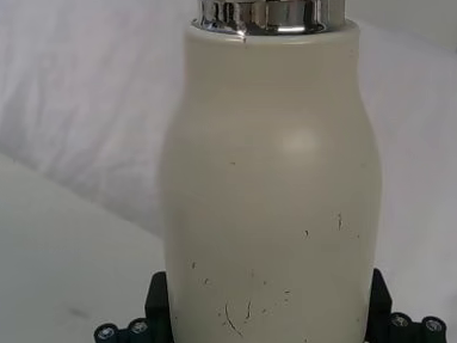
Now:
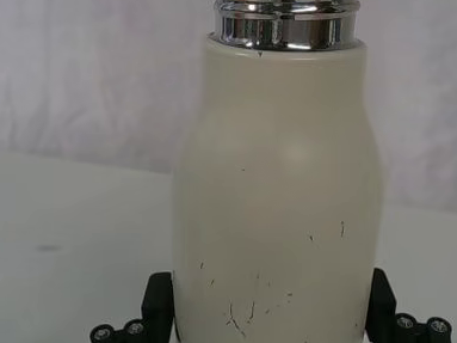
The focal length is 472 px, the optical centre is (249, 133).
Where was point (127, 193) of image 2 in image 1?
[155, 269]
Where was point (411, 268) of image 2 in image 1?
out of view
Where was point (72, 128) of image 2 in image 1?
[115, 176]
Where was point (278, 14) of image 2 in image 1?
moved
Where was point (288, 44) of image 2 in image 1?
moved
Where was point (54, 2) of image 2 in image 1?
[142, 61]
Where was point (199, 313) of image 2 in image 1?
moved
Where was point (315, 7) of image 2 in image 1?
moved
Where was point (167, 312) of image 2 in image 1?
on the gripper
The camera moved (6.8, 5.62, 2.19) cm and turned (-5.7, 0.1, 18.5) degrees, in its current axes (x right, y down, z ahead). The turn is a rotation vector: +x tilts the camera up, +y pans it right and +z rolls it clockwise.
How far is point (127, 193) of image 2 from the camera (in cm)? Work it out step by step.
Same point in image 1: (155, 269)
Lens distortion: small
Corrected for the turn = (155, 269) rotated by (5.7, -0.1, -18.5) degrees = (196, 242)
Disparity in x = 196 - 127 = 69 px
Pixels from centre = 196 - 249 = -53 px
Depth = (focal length · move right - pixels from centre · move ahead) / disparity = (472 · 6.8 - (-53) · 2.19) / 69 = (3209.6 - (-116.07)) / 69 = 3325.67 / 69 = 48.2 cm
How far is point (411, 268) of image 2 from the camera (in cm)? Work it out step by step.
Same point in image 1: out of view, so can't triangulate
Depth ≈ 37.2 cm
